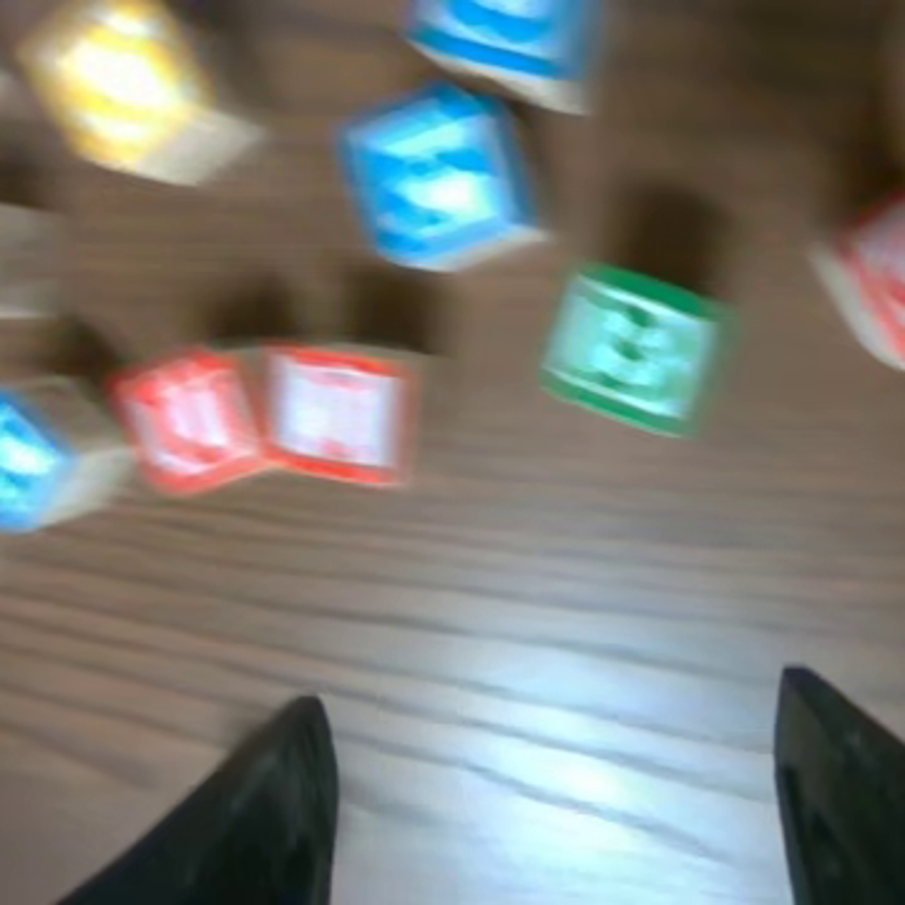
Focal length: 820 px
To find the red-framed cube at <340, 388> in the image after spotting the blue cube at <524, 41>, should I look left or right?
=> Left.
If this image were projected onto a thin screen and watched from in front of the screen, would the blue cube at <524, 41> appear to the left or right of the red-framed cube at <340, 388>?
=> Right.
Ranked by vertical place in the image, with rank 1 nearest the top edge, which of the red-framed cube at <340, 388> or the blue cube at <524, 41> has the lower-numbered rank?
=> The blue cube.
